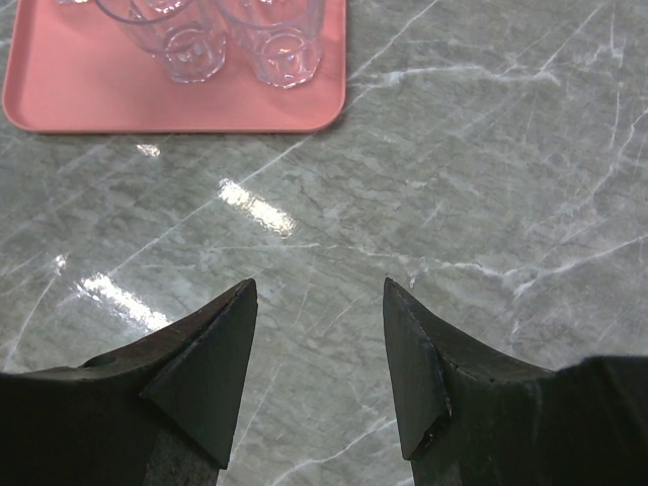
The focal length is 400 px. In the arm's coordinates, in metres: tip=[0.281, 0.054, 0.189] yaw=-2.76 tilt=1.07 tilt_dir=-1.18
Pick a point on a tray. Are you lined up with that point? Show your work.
Tray: at (77, 78)
Where the gripper would land if lowered vertically: (333, 307)
Offset right in the image ≈ -0.238 m
Offset up in the image ≈ 0.209 m
Image right, in the arm's axes = (cos(yaw), sin(yaw)) = (cos(-2.76), sin(-2.76)) = (-0.928, -0.372)
Image up, in the arm's axes = (-sin(yaw), cos(yaw)) = (0.372, -0.928)
Move = offset right · image right + offset up · image up = -0.238 · (-0.928, -0.372) + 0.209 · (0.372, -0.928) = (0.299, -0.105) m
Target = tip + move = (0.281, 0.054) + (0.299, -0.105) = (0.580, -0.051) m
Distance to move = √(0.299² + (-0.105)²) = 0.317 m
Lined up (within 0.02 m)? 0.317 ≥ 0.02, so no
